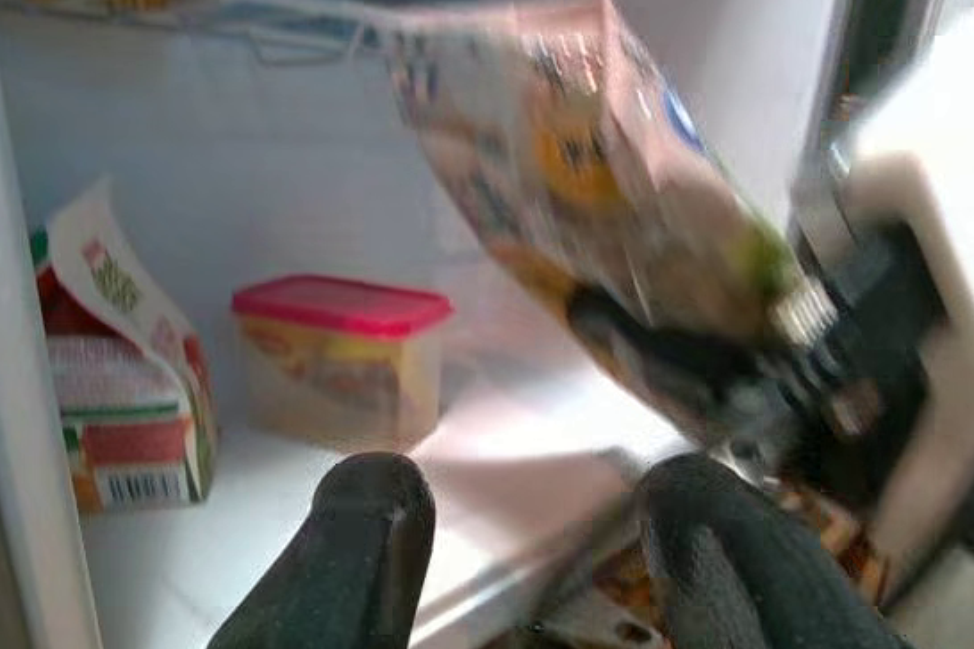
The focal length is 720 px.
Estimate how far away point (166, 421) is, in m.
0.267
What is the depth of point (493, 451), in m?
0.350
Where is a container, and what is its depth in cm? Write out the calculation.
Location: (341, 352)
Edge pixels: (243, 351), (440, 377)
Apparent size = √((440 - 243)² + (377 - 351)²) = 199 px
Physical size ≈ 9.1 cm
Depth = focal length × physical size / apparent size = 720 × 9.1 / 199 = 32.9 cm
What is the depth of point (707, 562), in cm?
7.5
